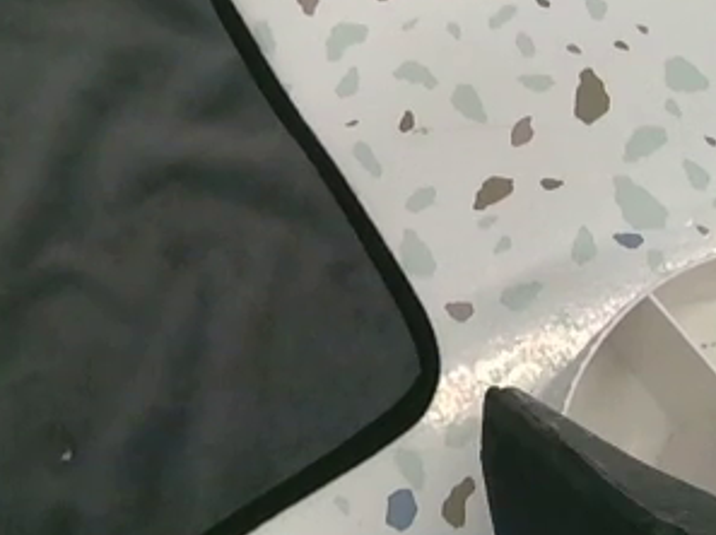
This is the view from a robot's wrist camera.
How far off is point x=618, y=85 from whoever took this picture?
0.407 m.
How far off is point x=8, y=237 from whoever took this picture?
0.402 m.
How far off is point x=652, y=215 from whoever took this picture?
0.393 m.
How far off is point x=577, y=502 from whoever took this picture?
0.109 m.
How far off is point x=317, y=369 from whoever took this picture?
0.381 m.
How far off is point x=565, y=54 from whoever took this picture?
0.412 m.
